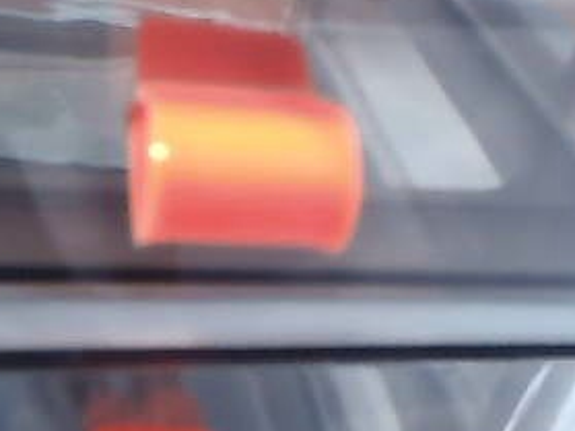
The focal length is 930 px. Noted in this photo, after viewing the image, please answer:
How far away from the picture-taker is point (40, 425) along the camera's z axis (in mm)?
106

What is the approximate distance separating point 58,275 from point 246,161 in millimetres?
29

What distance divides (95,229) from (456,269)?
42 mm

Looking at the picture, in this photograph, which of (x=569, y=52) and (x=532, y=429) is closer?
(x=569, y=52)

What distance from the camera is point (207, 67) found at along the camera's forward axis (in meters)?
0.083

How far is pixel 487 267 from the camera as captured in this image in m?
0.109

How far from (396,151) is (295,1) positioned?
2.1 centimetres

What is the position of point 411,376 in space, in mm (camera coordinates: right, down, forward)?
(15, 19, 113)

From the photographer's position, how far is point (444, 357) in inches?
4.44

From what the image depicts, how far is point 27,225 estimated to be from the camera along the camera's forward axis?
0.307ft

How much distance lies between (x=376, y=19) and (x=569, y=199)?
0.033m

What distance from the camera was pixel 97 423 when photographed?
10.8 centimetres

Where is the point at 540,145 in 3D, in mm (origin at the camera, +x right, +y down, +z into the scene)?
(28, -8, 104)

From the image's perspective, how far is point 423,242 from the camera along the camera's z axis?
106mm

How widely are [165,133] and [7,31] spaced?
1.9cm

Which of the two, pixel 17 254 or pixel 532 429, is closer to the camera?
pixel 17 254

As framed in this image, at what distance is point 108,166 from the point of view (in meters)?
0.092

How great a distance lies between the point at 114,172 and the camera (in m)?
0.092

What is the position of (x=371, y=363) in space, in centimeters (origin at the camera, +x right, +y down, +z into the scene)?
(1.0, 1.7, 11.0)

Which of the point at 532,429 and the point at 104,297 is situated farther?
the point at 532,429
